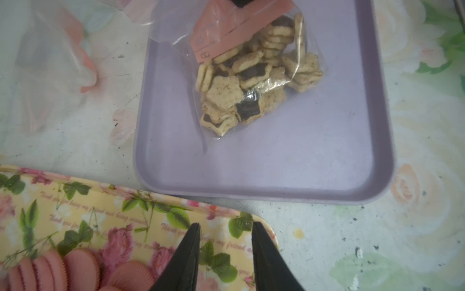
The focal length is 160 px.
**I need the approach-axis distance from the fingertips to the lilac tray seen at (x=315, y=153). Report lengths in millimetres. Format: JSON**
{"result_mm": 63}

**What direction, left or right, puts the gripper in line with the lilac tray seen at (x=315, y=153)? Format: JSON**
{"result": "right"}

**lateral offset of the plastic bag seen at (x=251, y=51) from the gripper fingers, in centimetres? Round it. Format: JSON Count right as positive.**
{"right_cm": 2}

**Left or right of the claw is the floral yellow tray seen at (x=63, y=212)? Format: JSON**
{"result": "left"}

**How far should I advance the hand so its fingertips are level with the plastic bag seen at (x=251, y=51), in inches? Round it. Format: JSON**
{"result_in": 4}

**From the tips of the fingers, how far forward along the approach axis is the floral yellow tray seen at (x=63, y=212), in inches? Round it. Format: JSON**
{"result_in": 2}

